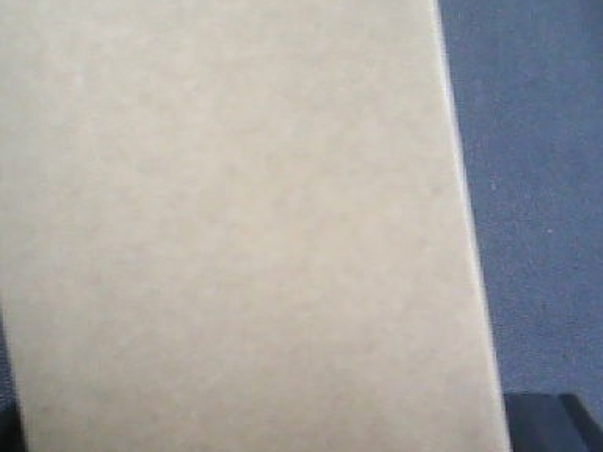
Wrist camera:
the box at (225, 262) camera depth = 0.078 meters
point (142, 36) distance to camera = 0.079 meters
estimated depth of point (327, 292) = 0.078 meters
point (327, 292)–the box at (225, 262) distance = 0.011 meters
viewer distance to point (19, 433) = 0.087 meters
